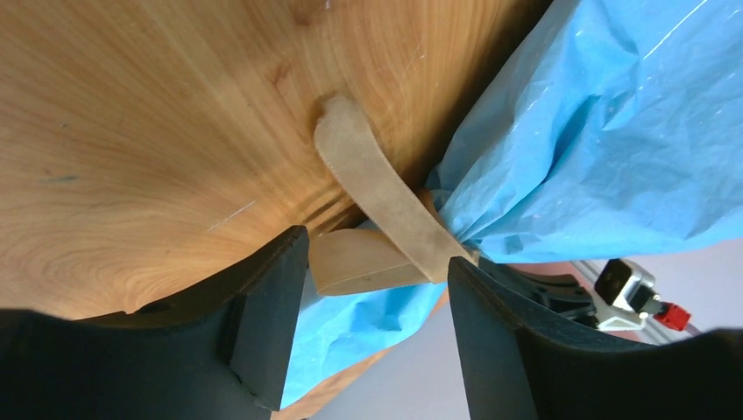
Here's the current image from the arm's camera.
How far apart are the jaw tips and the tan ribbon near (362, 260)?
=> around 4.5 centimetres
